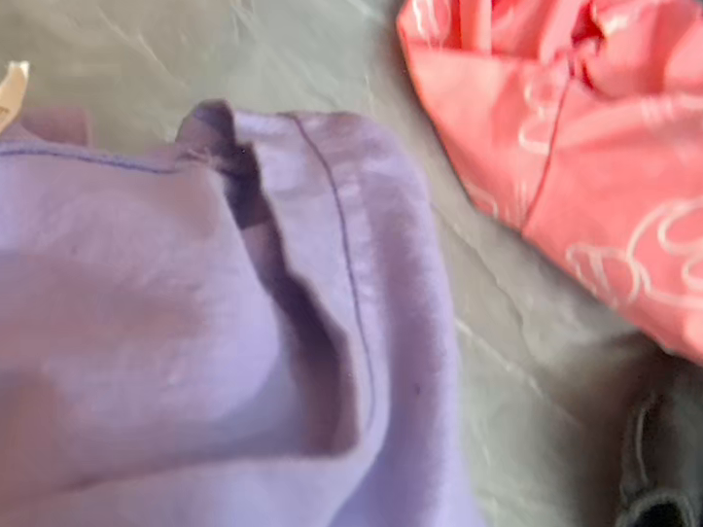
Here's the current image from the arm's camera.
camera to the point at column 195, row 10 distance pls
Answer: 327 mm
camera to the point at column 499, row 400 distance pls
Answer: 338 mm
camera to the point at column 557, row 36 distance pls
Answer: 368 mm
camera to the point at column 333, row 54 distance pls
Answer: 357 mm
